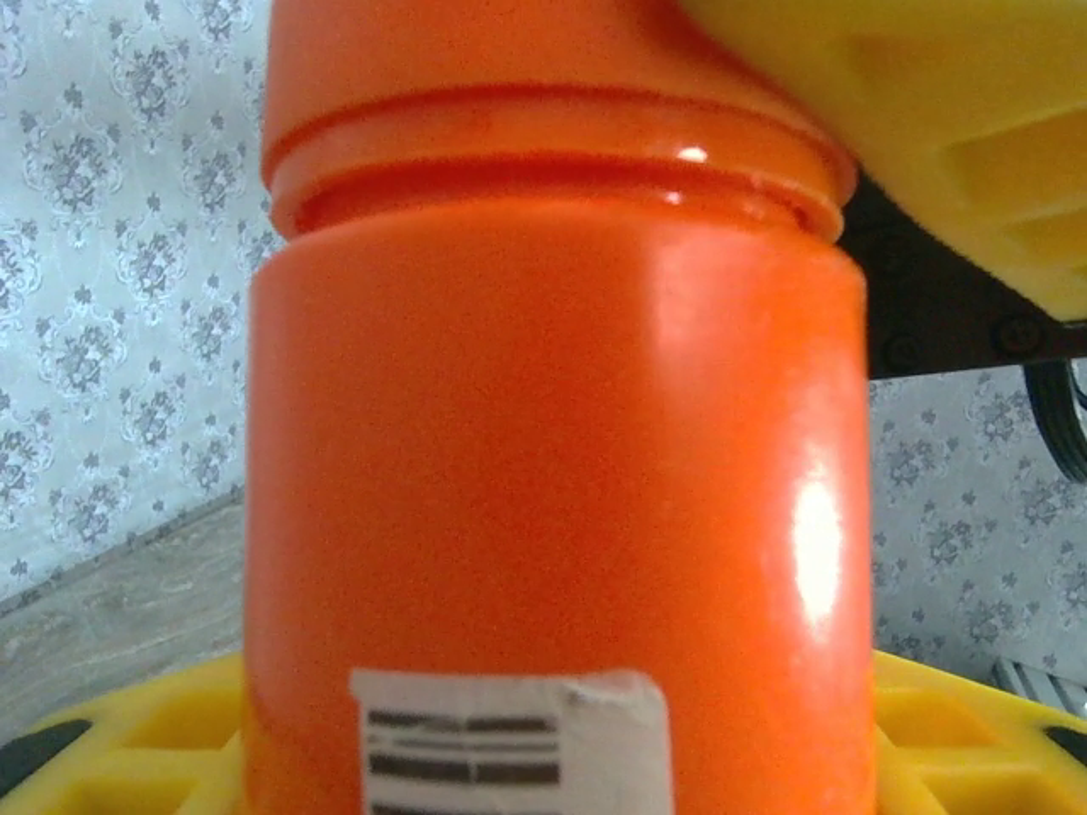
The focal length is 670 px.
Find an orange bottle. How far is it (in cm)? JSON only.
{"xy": [563, 511], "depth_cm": 4.7}
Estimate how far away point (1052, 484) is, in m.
0.58
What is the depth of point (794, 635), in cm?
5.1
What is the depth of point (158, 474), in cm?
57.5
